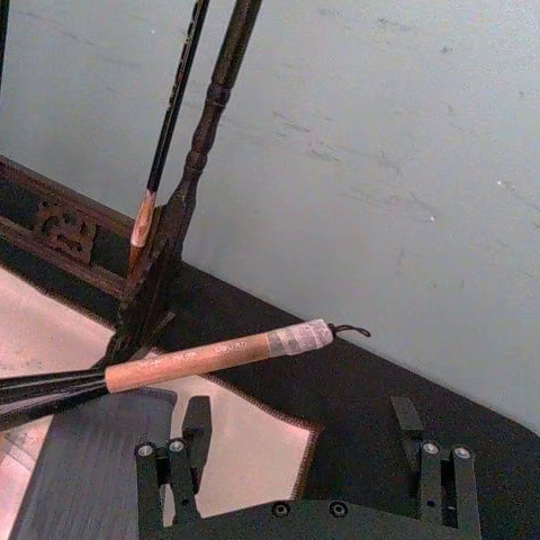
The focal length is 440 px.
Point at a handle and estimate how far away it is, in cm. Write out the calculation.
Location: (300, 338)
Edges: (105, 382), (330, 331)
Apparent size = sqrt((330 - 105)^2 + (382 - 331)^2) = 231 px
Actual size ≈ 11.3 cm
Depth = focal length * actual size / apparent size = 440 * 11.3 / 231 = 21.5 cm
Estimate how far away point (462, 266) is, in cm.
41.8
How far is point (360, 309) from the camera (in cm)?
46.2
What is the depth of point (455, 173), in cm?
39.2
